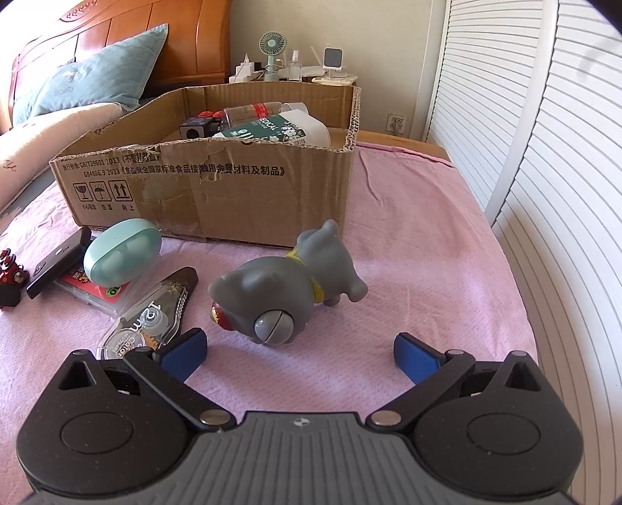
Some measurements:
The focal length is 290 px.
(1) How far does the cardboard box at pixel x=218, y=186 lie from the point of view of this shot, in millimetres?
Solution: 167 millimetres
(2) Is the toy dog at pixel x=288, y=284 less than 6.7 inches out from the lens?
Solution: Yes
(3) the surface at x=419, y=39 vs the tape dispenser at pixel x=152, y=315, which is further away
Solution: The surface at x=419, y=39
